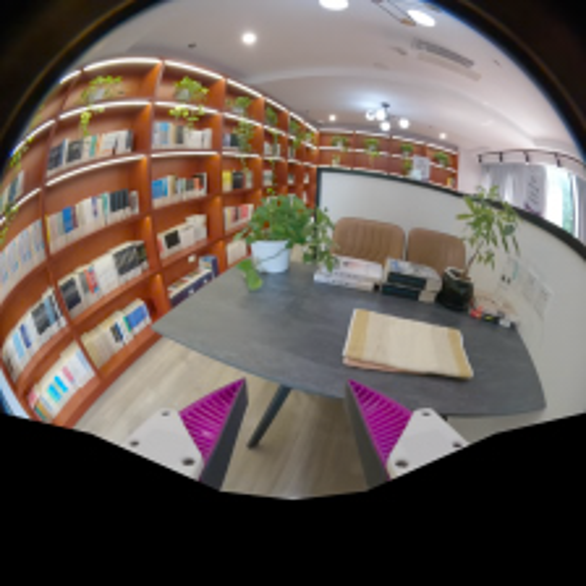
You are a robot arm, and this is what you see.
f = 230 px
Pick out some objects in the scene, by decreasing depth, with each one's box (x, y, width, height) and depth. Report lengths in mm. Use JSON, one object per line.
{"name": "green hanging plant", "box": [264, 107, 13, 19], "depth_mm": 2418}
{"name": "green hanging plant", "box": [235, 120, 21, 50], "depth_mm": 2042}
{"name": "green hanging plant", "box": [228, 97, 23, 21], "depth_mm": 1831}
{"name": "brown leather chair", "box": [332, 217, 73, 47], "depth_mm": 1219}
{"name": "brown leather chair", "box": [405, 228, 61, 49], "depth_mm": 1143}
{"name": "green plant in white pot", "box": [235, 196, 100, 94], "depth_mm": 733}
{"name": "book", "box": [385, 259, 57, 34], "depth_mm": 712}
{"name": "book", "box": [382, 283, 55, 20], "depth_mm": 701}
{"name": "beige folded cloth", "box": [343, 309, 131, 70], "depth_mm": 514}

